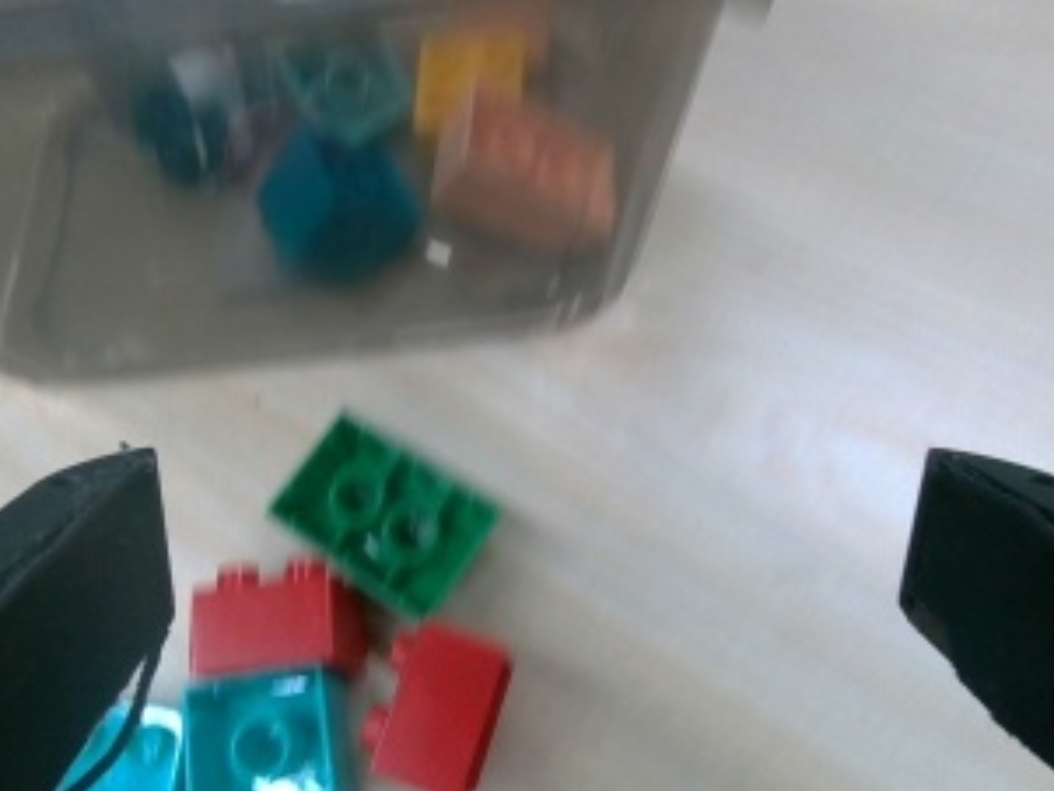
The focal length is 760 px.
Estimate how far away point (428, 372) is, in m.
0.217
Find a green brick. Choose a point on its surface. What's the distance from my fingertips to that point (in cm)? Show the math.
Where the fingertips would meet: pixel (527, 478), depth ≈ 11.2 cm
Green brick: pixel (400, 523), depth ≈ 17.9 cm
Forward = object depth − fingertip depth = 17.9 − 11.2 = 6.7 cm
Right of the fingertips ≈ -2.4 cm
Down from the fingertips ≈ 1.6 cm
Distance = √(forward² + right² + down²) = √(6.7² + (-2.4)² + 1.6²) = 7.3 cm
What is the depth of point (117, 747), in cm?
16.4
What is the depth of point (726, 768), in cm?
17.0
